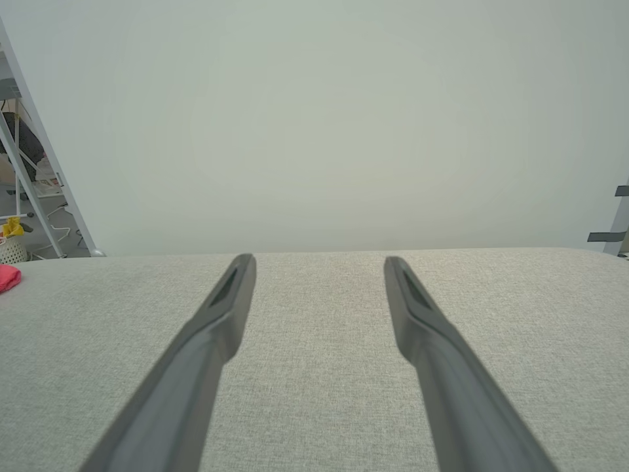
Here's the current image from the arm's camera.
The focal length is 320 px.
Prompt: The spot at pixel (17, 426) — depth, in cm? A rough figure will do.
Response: Roughly 25 cm.

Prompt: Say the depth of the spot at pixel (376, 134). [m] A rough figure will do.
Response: Its depth is about 0.59 m.

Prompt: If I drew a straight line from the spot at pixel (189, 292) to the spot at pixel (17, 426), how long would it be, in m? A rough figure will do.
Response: ~0.19 m

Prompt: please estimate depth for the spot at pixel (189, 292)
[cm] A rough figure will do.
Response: Roughly 40 cm from the viewpoint.

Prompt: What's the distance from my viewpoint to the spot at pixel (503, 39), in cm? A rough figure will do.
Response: The depth is 49 cm.

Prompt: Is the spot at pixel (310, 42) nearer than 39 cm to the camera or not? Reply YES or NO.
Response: NO

